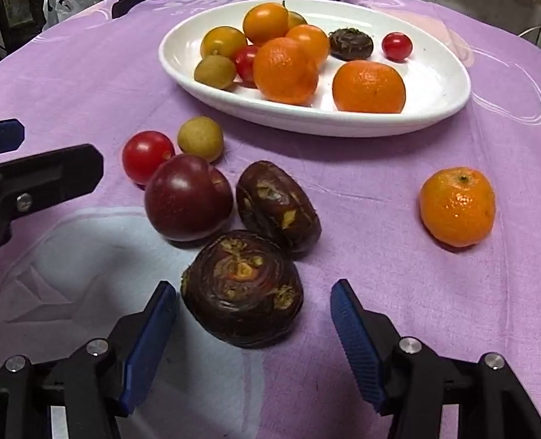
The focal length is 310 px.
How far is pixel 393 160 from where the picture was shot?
17.3cm

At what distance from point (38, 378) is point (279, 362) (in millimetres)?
85

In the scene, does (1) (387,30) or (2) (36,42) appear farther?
(2) (36,42)

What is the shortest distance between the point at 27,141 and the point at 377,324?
271 millimetres

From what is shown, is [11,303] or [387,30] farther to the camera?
[387,30]

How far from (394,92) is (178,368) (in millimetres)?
174

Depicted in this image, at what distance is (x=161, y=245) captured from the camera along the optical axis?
0.139 m

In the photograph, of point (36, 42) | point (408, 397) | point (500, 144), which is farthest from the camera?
point (36, 42)

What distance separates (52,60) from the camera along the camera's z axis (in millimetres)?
274

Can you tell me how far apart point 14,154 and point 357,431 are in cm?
28.6

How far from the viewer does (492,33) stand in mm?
318

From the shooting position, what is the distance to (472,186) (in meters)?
0.124

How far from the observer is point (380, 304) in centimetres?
12.3

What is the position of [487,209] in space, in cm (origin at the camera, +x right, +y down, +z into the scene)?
(10.4, -0.4, 12.0)

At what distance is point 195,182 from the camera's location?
12.1cm

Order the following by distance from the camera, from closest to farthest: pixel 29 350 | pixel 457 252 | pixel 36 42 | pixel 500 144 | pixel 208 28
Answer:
pixel 29 350, pixel 457 252, pixel 500 144, pixel 208 28, pixel 36 42

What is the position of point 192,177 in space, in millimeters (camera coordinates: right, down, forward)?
(-32, -17, 121)

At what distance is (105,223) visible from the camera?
0.476ft

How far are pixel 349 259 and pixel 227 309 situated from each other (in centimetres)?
6.3

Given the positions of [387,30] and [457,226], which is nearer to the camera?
[457,226]

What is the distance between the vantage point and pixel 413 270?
0.433 ft

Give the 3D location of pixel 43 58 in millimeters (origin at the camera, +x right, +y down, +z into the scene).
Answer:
(-296, -210, 278)

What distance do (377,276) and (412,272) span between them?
1.8 centimetres
